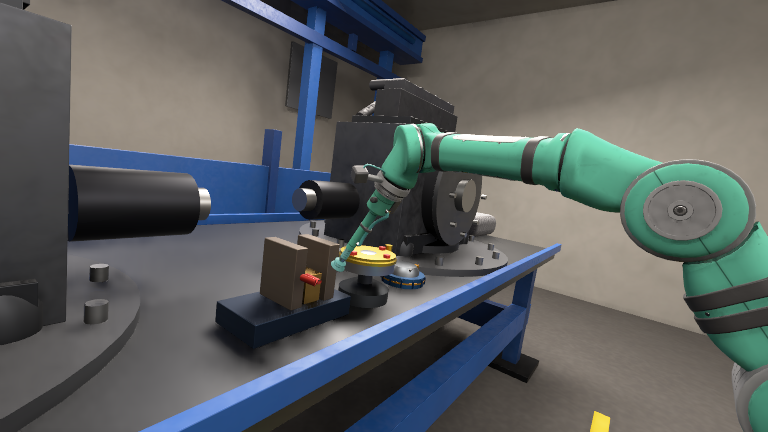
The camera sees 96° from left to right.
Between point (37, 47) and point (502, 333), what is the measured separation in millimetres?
2069

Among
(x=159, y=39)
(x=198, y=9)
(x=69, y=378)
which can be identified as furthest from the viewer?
(x=198, y=9)

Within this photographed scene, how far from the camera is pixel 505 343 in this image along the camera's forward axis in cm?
204.0

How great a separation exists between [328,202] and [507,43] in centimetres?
451.8

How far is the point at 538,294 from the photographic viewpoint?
425.6 centimetres

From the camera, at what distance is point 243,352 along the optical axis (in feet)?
2.187

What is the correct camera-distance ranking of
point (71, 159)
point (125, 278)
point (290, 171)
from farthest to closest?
point (290, 171) → point (71, 159) → point (125, 278)

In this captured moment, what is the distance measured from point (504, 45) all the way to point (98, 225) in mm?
5177

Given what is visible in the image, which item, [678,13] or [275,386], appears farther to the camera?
[678,13]

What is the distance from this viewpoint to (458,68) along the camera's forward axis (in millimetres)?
5169

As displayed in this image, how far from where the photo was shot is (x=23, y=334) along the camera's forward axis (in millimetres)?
566

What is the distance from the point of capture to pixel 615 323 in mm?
3595

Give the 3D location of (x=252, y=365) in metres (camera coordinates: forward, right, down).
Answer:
(0.629, -0.240, 0.273)

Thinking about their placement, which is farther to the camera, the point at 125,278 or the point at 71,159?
the point at 71,159

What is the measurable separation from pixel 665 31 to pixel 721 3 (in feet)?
1.512

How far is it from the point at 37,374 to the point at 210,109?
3.829m

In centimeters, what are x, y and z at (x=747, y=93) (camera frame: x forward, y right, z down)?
(338.4, 357.1, -120.4)

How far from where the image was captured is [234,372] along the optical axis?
1.976ft

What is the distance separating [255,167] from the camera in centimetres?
209.2

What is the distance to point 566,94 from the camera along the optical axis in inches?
170.16

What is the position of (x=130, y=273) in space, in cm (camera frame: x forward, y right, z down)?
(98.0, -72.1, 16.4)

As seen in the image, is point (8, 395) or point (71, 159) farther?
point (71, 159)

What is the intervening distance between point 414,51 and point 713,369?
4.747m
